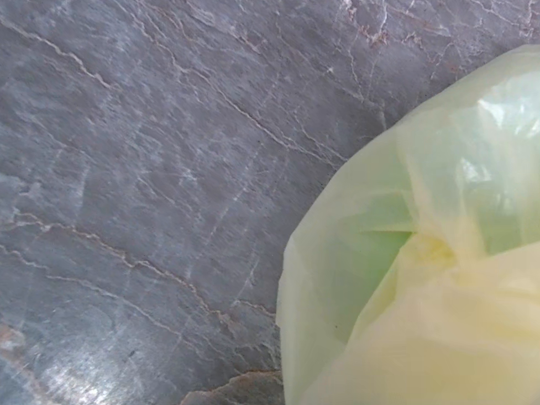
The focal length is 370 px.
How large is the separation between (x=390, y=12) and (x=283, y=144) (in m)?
0.078

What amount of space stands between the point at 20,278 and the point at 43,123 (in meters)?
0.046

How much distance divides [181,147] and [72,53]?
4.4 cm

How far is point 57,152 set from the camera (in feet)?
0.469

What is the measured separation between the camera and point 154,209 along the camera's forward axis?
142 mm

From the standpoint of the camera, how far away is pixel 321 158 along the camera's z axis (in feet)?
0.489

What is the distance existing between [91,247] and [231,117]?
0.203 ft

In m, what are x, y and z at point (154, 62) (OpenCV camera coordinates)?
(-0.038, -0.047, 0.150)

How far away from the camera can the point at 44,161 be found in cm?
14.2

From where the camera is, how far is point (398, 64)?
0.521 feet

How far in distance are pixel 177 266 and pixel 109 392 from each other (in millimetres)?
41

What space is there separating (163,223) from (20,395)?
0.198 ft

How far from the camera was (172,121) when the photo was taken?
0.147 m

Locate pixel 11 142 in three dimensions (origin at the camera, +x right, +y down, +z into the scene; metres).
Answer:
(-0.077, -0.017, 0.142)

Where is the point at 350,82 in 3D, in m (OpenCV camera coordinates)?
(0.035, -0.048, 0.156)

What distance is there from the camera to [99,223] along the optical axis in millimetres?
140

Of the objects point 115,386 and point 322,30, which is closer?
point 115,386

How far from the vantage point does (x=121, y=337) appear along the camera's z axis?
13.5 cm

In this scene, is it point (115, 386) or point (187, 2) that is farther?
point (187, 2)

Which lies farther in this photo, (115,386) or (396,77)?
(396,77)

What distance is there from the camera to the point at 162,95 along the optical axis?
14.8cm
